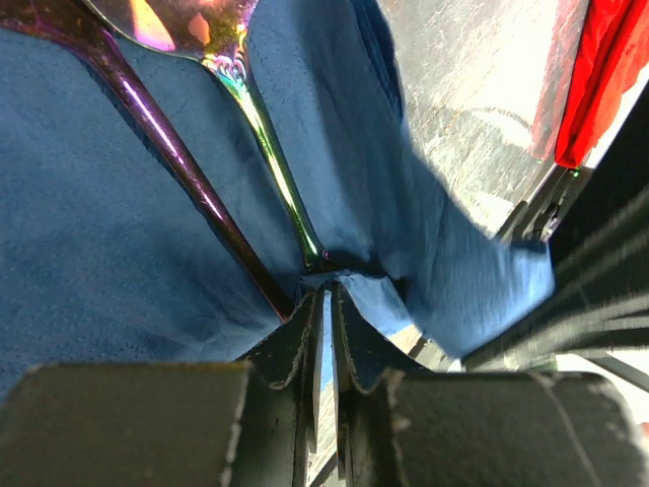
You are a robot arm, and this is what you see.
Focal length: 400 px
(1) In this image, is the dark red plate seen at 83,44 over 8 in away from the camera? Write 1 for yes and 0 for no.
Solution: I don't see the dark red plate anywhere in the frame.
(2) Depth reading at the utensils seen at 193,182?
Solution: The distance from the camera to the utensils seen at 193,182 is 3.6 in.
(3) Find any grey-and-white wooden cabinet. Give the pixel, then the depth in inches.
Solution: I don't see any grey-and-white wooden cabinet in this image.
